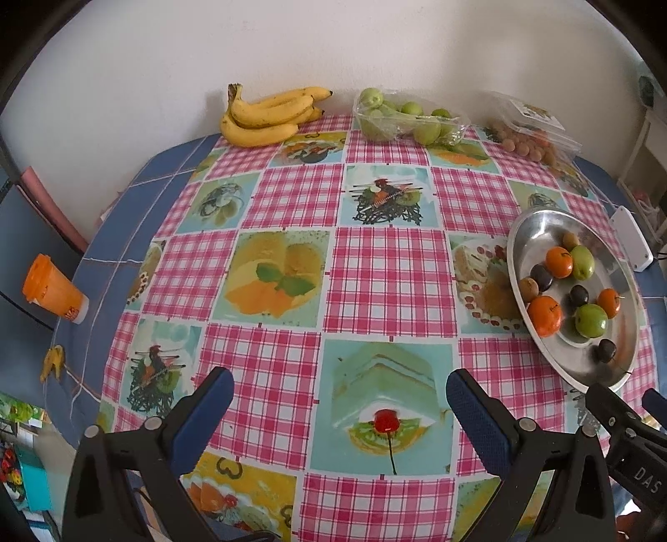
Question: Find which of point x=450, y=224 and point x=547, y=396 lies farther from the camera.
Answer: Point x=450, y=224, by depth.

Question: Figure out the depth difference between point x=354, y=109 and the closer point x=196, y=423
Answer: 261 millimetres, approximately.

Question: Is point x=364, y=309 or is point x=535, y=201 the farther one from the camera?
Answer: Point x=535, y=201 sits farther back.

